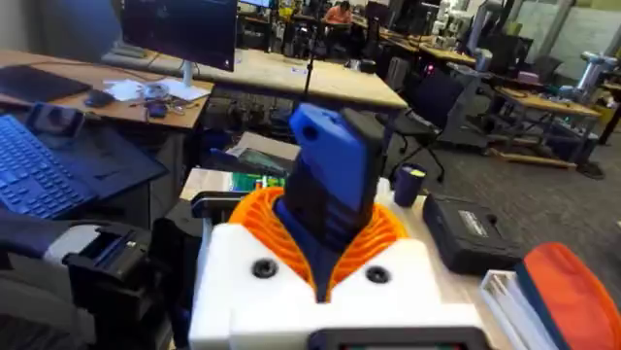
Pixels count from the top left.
Can you see whether pixel (585, 249) or pixel (455, 294) is farther from the camera?
Answer:
pixel (585, 249)
farther from camera: pixel (508, 78) than pixel (98, 24)?
Answer:
Yes.
Pixel (17, 149) is how far from the camera, in m? Digits only.
Answer:
0.77
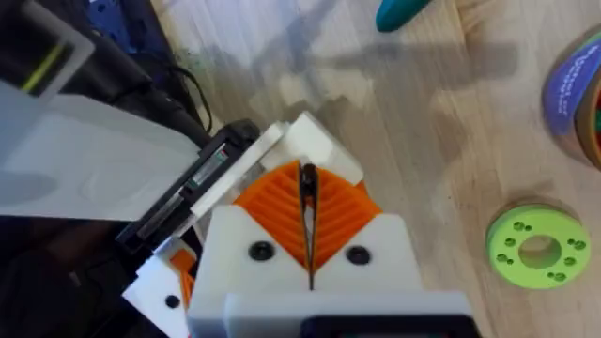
Can you see whether pixel (150, 243) or the bucket @ (574, 89) is farther from the camera?
Answer:
bucket @ (574, 89)
Pixel (303, 80) is how far from the camera, in m? Digits only.
Answer:
0.36
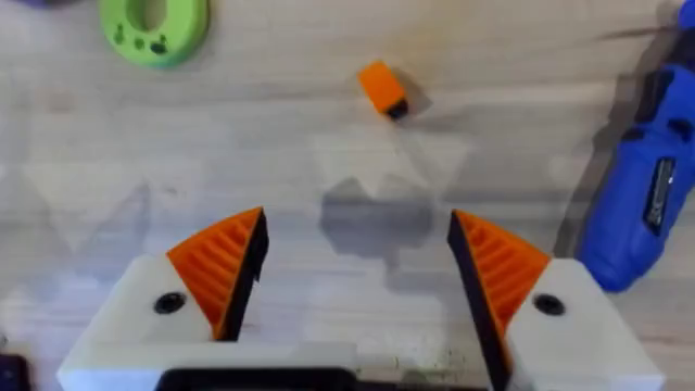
Can you see whether the blue screwdriver @ (641, 196) or pixel (319, 230) is farther from the camera?
Answer:
pixel (319, 230)
Pixel (602, 87) is how far from the camera, in m? Digits only.
Answer:
0.29
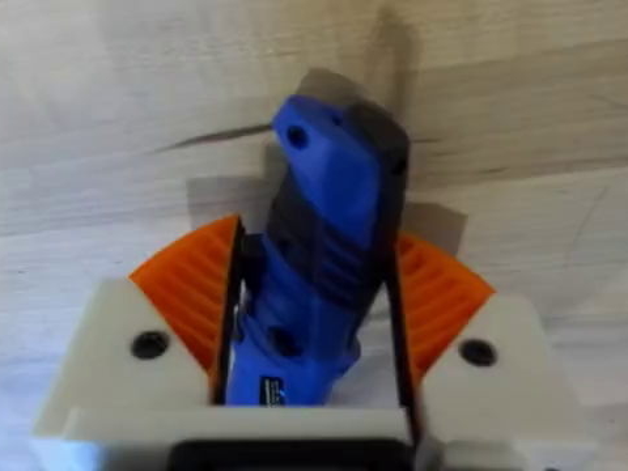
Can you see whether pixel (595, 393) or the screwdriver @ (321, 263) is farther from the camera?
Answer:
pixel (595, 393)
Pixel (5, 317) is how far from the camera, in m? Digits only.
Answer:
0.24
